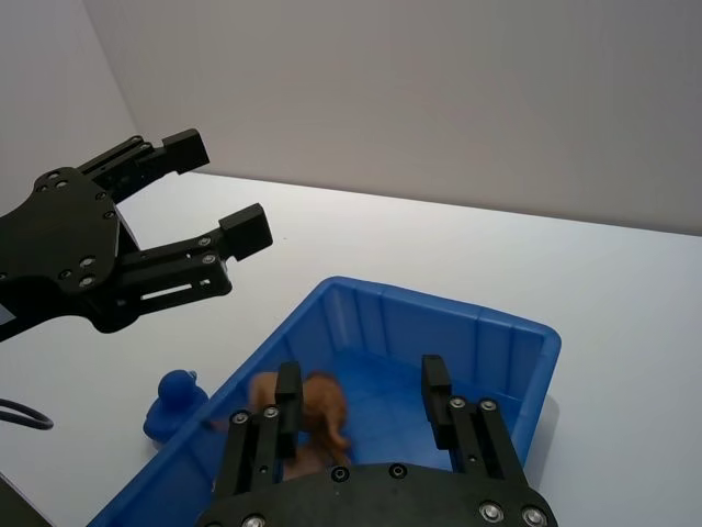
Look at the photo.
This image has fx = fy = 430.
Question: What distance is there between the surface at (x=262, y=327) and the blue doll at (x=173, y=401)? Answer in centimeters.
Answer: The distance is about 11.9 centimeters.

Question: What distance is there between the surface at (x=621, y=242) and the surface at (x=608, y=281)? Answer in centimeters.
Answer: The distance is about 6.7 centimeters.

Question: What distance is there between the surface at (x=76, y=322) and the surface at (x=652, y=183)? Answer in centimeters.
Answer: The distance is about 62.3 centimeters.

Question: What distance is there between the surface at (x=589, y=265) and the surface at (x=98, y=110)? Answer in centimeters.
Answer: The distance is about 76.2 centimeters.

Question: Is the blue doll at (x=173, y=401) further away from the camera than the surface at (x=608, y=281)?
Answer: no

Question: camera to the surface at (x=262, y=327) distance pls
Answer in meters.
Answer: About 0.422 meters.

